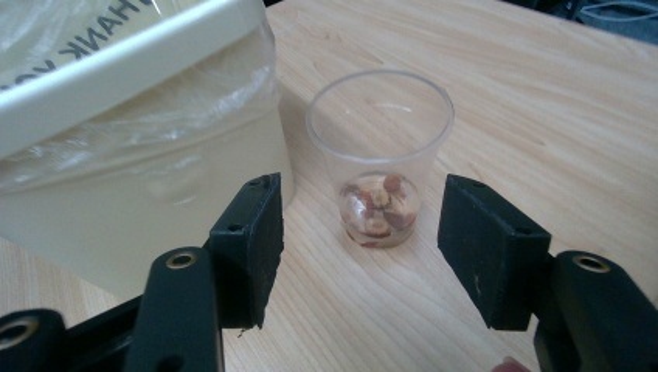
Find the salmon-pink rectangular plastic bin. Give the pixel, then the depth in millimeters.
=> I can't spot any salmon-pink rectangular plastic bin.
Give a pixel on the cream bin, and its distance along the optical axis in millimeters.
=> (140,70), 126 mm
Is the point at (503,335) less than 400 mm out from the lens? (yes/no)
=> yes
